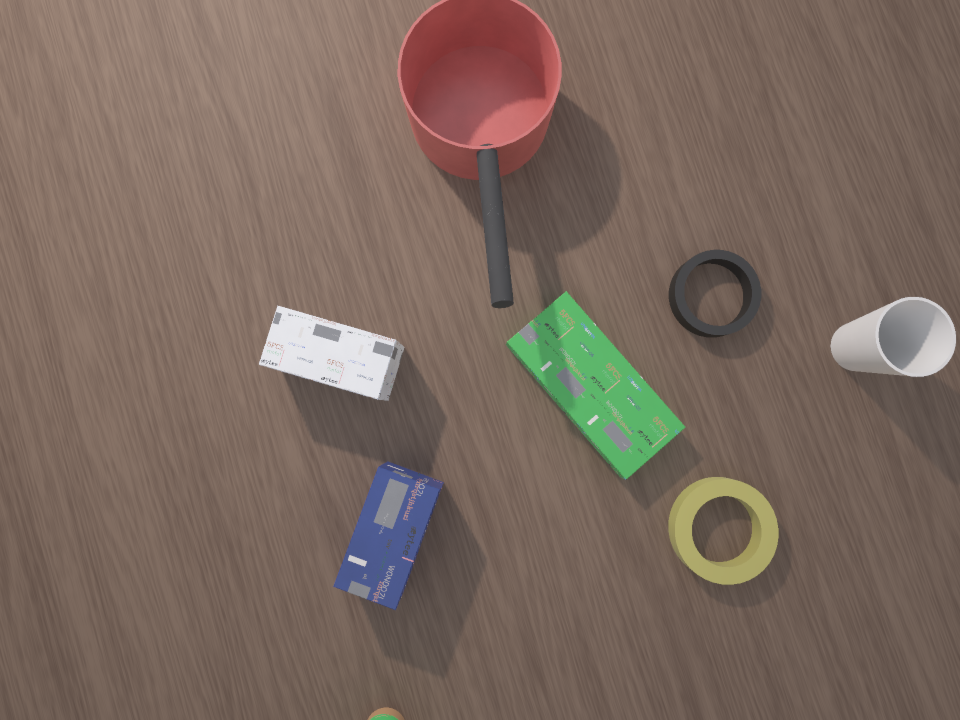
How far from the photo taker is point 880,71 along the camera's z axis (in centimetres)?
76.2

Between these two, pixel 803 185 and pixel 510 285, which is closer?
pixel 510 285

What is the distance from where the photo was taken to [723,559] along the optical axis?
2.352 feet

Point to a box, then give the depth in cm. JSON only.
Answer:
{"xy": [595, 386], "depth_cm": 70.0}

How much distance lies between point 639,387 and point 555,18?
45.2 centimetres

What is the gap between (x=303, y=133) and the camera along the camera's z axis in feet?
2.48

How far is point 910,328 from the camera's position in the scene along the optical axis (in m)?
0.68

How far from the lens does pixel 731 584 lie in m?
0.69

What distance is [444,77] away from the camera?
2.484ft

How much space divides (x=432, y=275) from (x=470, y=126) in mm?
182

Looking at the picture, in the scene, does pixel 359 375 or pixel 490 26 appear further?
pixel 490 26

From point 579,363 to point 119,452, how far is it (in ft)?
1.73

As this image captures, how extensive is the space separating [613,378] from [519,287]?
15.0 centimetres

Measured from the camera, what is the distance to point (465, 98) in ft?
2.48

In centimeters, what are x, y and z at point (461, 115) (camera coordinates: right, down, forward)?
(-2.2, -28.7, 75.4)

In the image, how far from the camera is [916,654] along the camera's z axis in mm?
709

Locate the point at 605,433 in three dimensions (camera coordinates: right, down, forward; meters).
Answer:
(0.136, 0.080, 0.696)

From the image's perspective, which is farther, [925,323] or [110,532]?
[110,532]
